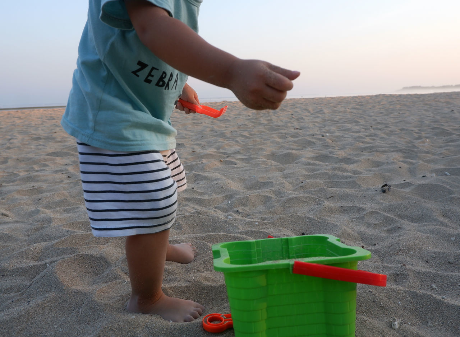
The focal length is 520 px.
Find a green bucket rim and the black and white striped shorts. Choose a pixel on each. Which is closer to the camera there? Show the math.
Green bucket rim: pixel (285, 263), depth ≈ 63.0 cm
Black and white striped shorts: pixel (130, 190), depth ≈ 75.2 cm
Depths: 63.0 < 75.2
Closer: green bucket rim
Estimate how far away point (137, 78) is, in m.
0.769
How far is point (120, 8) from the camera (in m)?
0.667
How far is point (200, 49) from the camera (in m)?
0.615
